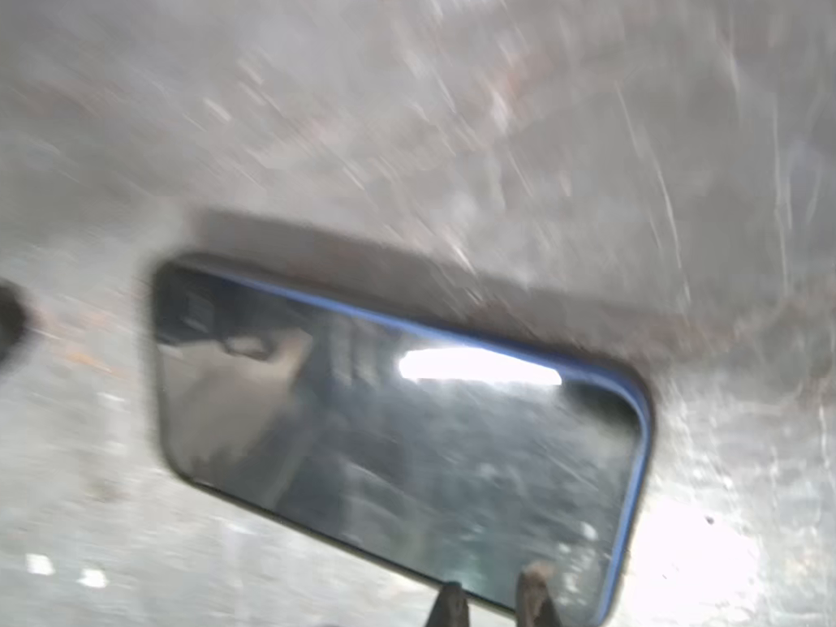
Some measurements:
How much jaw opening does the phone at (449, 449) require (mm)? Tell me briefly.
Just about 71 millimeters.
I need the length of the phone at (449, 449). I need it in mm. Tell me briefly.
149 millimeters.
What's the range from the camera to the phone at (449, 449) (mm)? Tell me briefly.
It's about 148 millimeters away.
